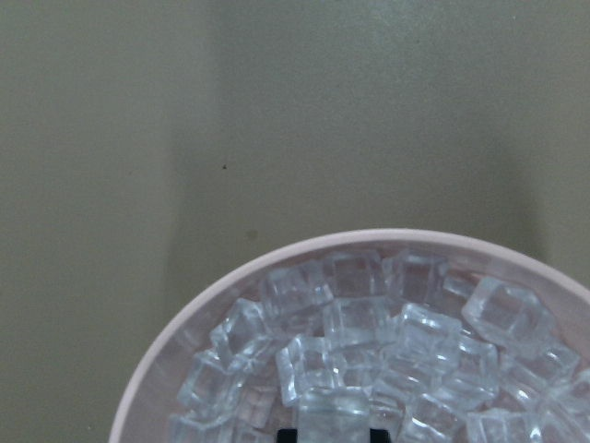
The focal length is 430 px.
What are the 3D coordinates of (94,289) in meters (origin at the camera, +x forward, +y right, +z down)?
(0.251, -0.119, 0.041)

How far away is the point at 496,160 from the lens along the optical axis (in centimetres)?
22.1

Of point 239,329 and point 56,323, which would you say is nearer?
point 239,329

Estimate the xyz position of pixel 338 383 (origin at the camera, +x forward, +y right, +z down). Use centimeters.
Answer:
(18.1, 1.8, 6.9)

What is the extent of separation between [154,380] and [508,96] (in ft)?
0.693

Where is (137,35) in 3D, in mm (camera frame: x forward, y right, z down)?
(234, -87, -101)

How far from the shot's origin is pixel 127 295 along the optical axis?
9.80 inches

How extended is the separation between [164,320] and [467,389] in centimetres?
16.5

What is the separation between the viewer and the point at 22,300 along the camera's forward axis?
25.6 cm

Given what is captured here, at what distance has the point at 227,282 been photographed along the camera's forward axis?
0.467 ft

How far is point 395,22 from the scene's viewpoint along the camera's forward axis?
22.0cm

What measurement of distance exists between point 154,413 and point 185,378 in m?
0.017

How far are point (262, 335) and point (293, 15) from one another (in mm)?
163

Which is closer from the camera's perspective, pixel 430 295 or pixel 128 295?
pixel 430 295

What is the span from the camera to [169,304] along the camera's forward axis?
0.247 meters

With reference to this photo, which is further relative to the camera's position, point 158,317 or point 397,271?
point 158,317

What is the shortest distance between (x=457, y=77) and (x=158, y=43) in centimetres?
16.1

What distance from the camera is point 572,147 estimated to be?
21.7 cm

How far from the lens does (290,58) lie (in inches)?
8.93

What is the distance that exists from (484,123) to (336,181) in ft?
0.267

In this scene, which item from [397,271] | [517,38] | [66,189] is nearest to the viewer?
[397,271]

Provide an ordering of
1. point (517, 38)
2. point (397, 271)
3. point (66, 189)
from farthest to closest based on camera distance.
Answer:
point (66, 189) → point (517, 38) → point (397, 271)

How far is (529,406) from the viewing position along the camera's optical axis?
0.171m
